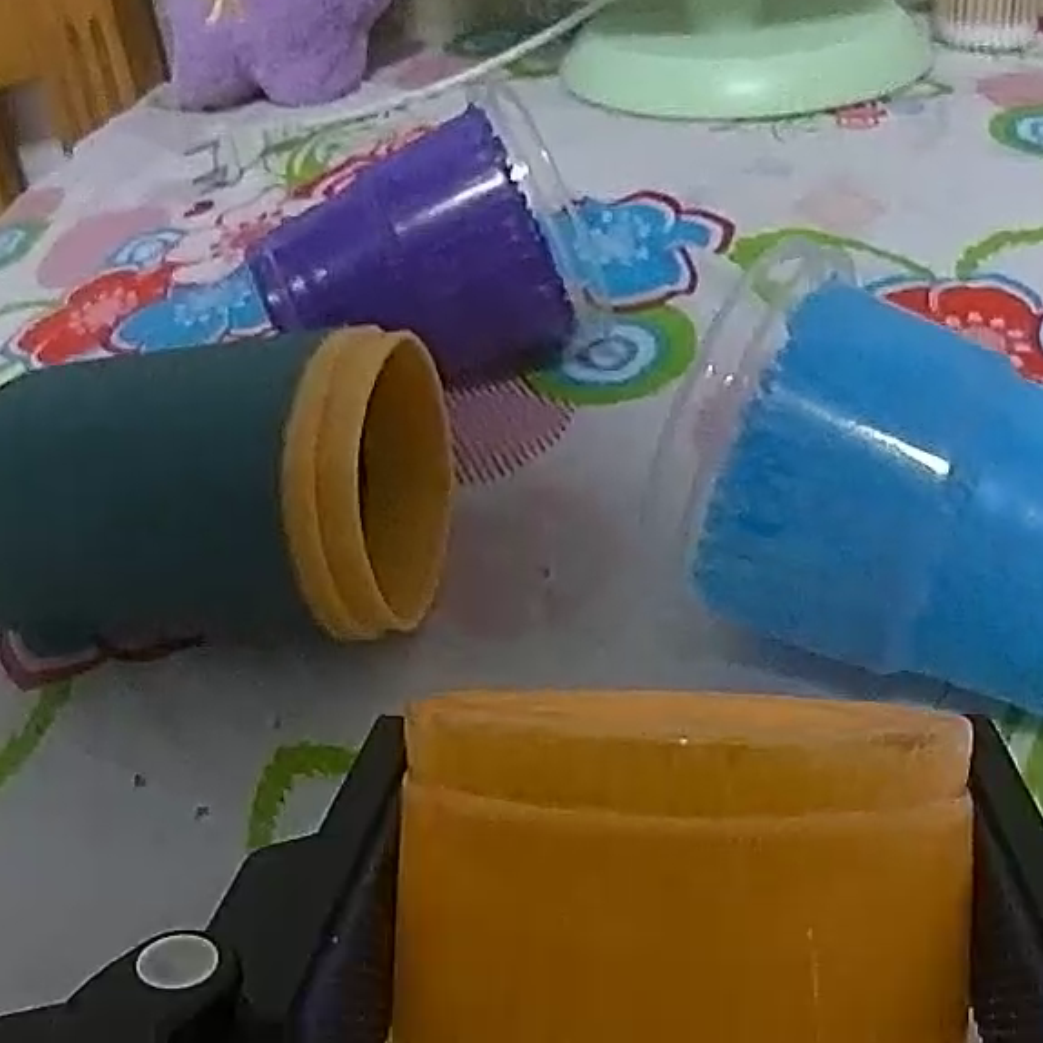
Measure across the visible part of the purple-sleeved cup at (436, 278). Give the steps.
Physical size ~ 6.4 cm
Edge pixels: (369, 168), (497, 377)
Apparent size = sqrt((497 - 369)**2 + (377 - 168)**2) = 245 px
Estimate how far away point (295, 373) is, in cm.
20.4
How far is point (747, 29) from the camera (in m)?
0.481
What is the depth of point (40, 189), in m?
0.481
